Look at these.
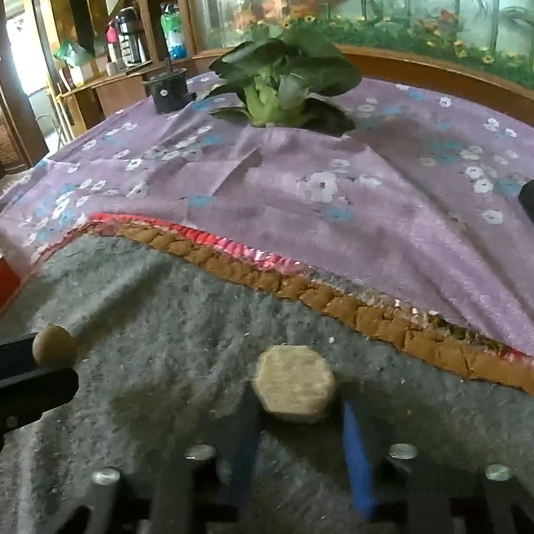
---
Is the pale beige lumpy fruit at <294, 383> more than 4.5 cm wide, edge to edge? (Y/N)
N
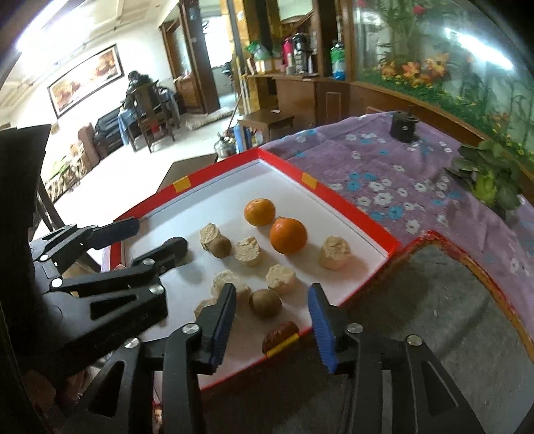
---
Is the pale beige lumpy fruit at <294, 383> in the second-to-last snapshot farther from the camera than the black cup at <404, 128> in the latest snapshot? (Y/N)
N
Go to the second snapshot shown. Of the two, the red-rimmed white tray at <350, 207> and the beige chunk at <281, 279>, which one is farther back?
The red-rimmed white tray
